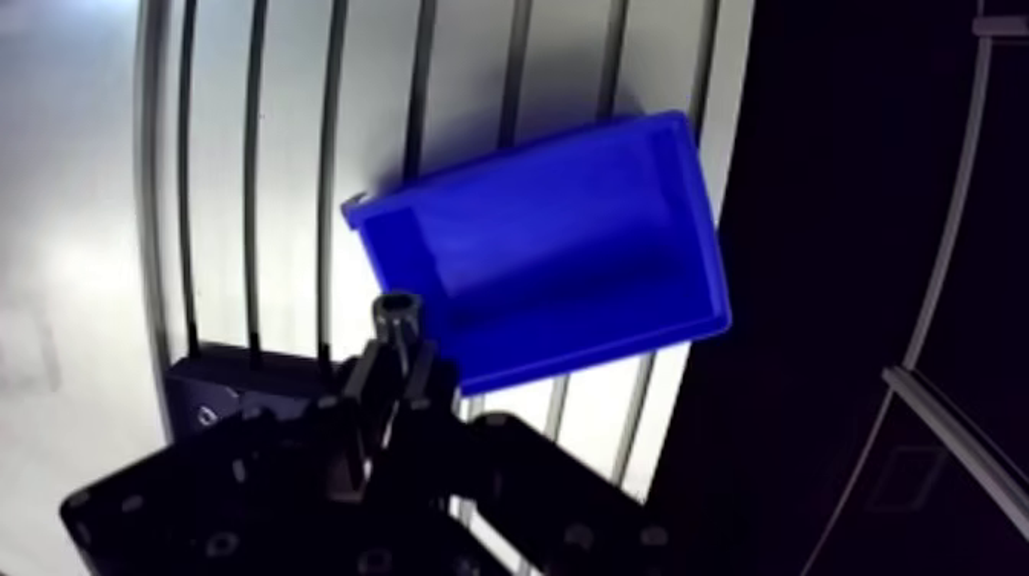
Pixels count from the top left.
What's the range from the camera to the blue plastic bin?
32.8 cm

